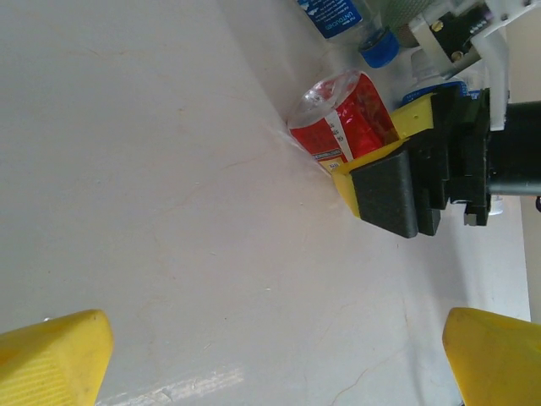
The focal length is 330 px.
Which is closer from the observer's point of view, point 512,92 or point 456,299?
point 456,299

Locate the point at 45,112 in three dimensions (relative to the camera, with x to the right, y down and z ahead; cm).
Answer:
(-10.7, -4.2, 15.5)

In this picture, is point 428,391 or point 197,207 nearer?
point 197,207

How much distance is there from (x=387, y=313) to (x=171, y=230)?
0.229 meters

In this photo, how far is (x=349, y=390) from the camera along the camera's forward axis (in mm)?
273

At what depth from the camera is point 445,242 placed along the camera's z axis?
0.406 metres

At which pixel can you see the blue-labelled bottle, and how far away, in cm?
(334, 13), 25.8 cm

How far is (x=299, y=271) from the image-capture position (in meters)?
0.249

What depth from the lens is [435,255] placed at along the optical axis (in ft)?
1.271

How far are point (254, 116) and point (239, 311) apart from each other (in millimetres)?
133

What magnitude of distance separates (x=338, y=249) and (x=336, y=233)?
13mm

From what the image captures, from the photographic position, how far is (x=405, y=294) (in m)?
0.339

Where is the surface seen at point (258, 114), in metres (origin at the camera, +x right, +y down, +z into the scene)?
(-0.009, -0.062, 0.237)

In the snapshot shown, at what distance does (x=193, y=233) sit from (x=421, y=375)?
0.300 m

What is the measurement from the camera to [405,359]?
32.9 centimetres

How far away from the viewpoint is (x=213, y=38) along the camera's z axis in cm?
21.8

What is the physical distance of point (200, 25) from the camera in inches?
8.39

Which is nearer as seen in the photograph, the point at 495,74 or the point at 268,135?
the point at 495,74
